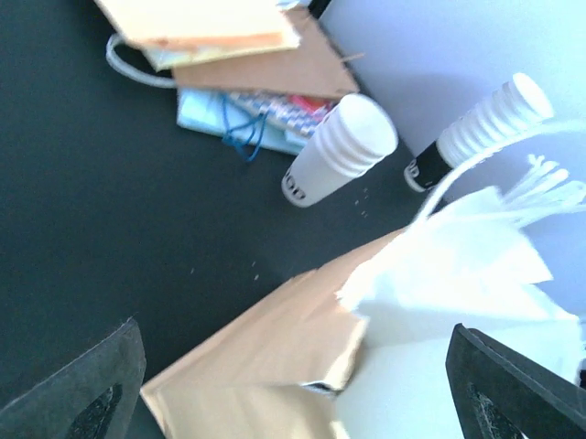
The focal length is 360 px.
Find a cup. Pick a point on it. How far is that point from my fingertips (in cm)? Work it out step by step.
Where the fingertips would meet: at (296, 346), depth: about 9.6 cm
Cup: at (354, 136), depth: about 40.4 cm
Ahead = object depth - fingertip depth = 40.4 - 9.6 = 30.8 cm
Right of the fingertips: about 6.8 cm
Down from the fingertips: about -12.9 cm
Total distance = sqrt(ahead^2 + right^2 + down^2) = sqrt(30.8^2 + 6.8^2 + (-12.9)^2) = 34.1 cm
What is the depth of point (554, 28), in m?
0.608
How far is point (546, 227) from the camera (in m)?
0.724
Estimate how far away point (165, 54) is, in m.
0.482
